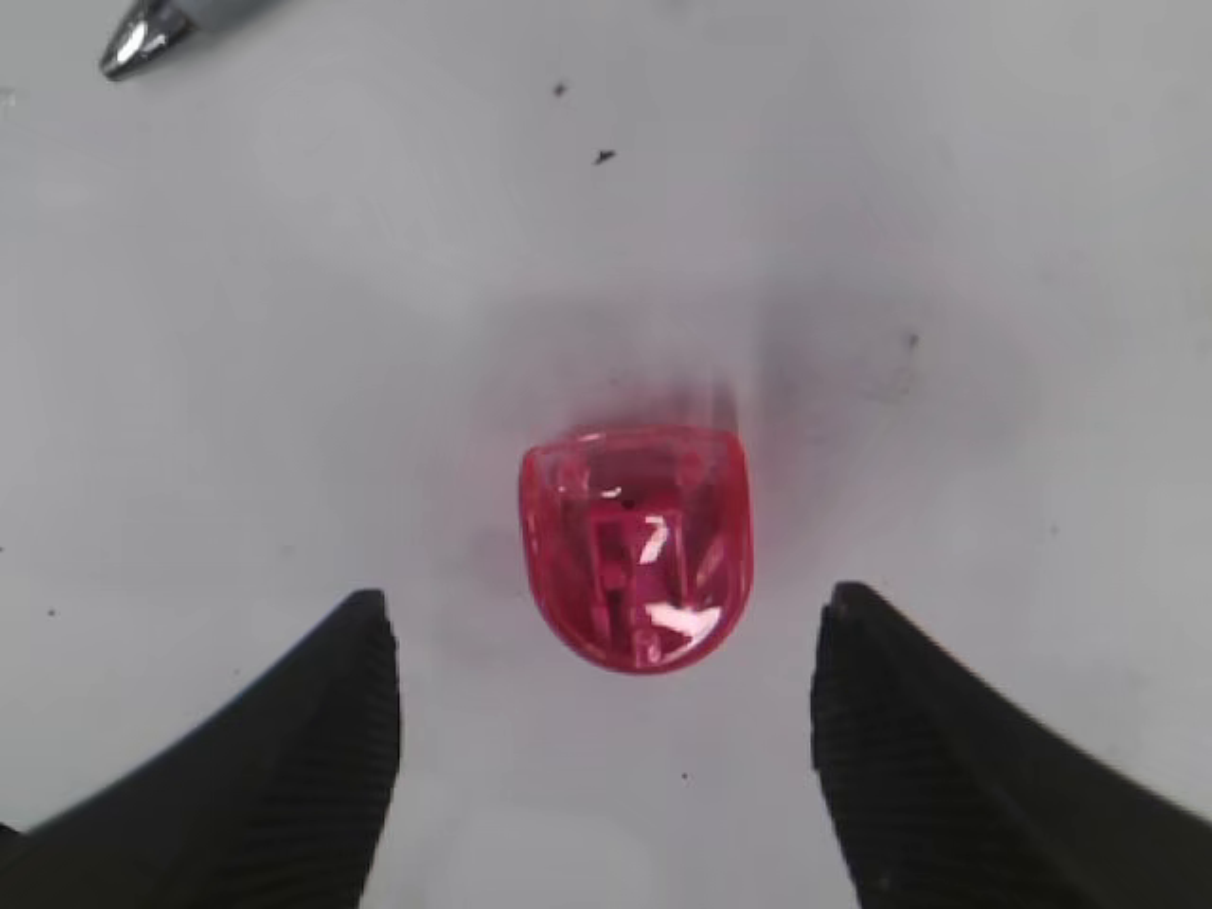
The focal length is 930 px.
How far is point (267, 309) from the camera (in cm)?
15.0
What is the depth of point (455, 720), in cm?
18.1
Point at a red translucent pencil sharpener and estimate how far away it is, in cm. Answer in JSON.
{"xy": [637, 534], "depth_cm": 14.5}
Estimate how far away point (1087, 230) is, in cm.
14.1
